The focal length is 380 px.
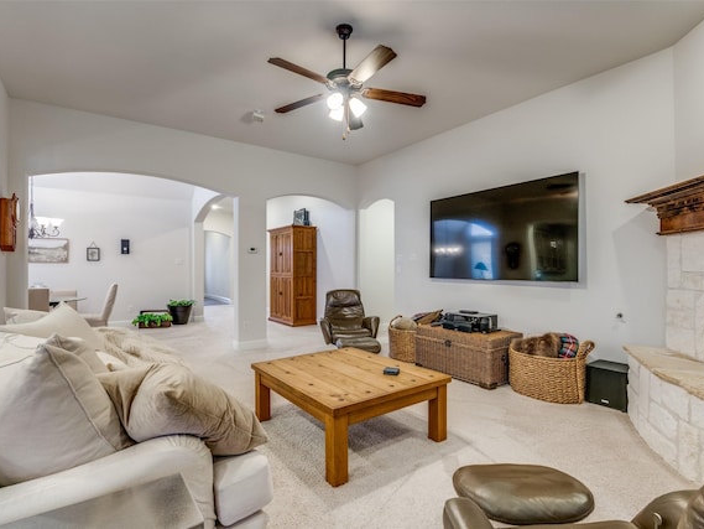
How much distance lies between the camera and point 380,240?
6.91m

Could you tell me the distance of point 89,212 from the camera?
24.0 feet

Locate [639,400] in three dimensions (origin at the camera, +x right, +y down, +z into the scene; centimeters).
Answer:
(205, 97, 268)

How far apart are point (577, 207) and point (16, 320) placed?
13.8 feet

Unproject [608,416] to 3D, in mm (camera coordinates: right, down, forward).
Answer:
(2004, 1190, 2938)

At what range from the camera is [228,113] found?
4.26m

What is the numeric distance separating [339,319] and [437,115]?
2.80 metres

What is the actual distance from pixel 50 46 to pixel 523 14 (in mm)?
3573

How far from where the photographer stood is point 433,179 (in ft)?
16.5

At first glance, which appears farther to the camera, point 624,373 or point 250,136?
point 250,136

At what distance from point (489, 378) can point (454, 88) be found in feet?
9.27

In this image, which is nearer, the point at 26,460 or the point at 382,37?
the point at 26,460

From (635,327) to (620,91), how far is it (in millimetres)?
2052

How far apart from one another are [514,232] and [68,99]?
484 centimetres

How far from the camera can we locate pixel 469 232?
4.39m

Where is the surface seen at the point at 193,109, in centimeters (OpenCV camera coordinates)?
(-175, -171, 416)

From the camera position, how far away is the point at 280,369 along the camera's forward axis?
2810mm

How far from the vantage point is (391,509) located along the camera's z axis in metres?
1.88

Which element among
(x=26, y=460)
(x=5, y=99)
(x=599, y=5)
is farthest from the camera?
(x=5, y=99)

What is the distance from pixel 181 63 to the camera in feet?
10.5

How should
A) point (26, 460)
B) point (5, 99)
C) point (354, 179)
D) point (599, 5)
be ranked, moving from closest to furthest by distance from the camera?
point (26, 460) < point (599, 5) < point (5, 99) < point (354, 179)

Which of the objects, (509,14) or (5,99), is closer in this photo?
(509,14)

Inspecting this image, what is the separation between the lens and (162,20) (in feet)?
8.68
